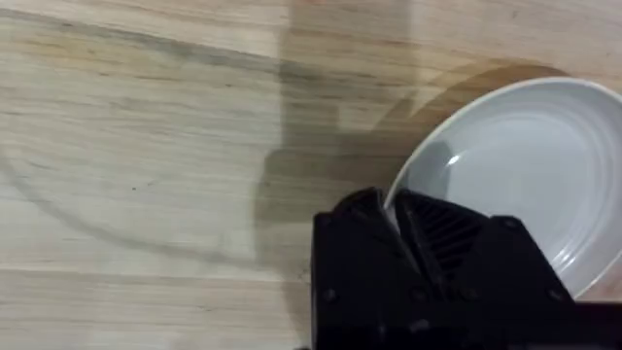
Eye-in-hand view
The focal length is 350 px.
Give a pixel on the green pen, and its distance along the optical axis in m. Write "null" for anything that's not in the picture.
null
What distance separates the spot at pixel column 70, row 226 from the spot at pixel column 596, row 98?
~0.299 m
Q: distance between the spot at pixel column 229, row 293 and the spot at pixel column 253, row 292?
~0.015 m
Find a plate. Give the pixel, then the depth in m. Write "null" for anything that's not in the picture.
column 505, row 185, 0.218 m
